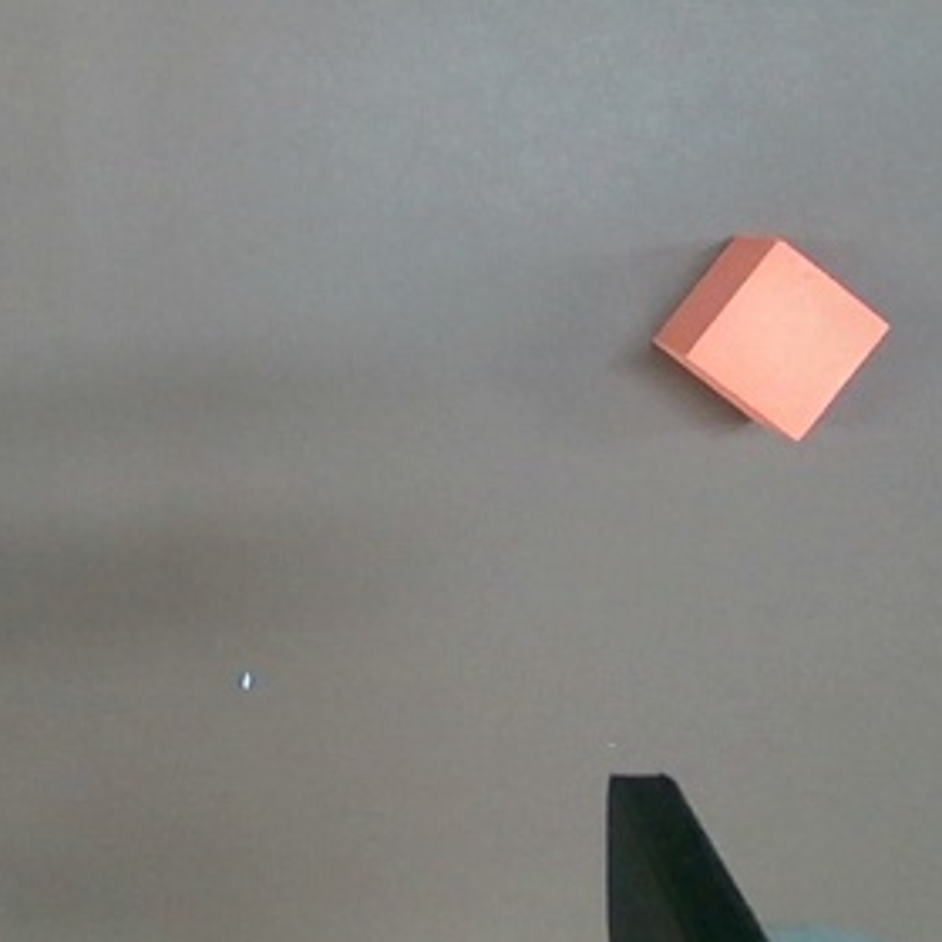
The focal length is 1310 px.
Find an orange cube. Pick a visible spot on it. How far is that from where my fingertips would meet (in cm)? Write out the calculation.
Where the fingertips would meet: at (225, 802), depth ~ 16.4 cm
Orange cube: at (768, 331), depth ~ 52.8 cm
Forward = object depth - fingertip depth = 52.8 - 16.4 = 36.4 cm
Right of the fingertips ~ 19.7 cm
Down from the fingertips ~ -5.9 cm
Total distance = sqrt(forward**2 + right**2 + down**2) = sqrt(36.4**2 + 19.7**2 + (-5.9)**2) = 41.8 cm
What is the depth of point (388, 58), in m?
0.582
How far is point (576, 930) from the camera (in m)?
0.615
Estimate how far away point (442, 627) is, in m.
0.604
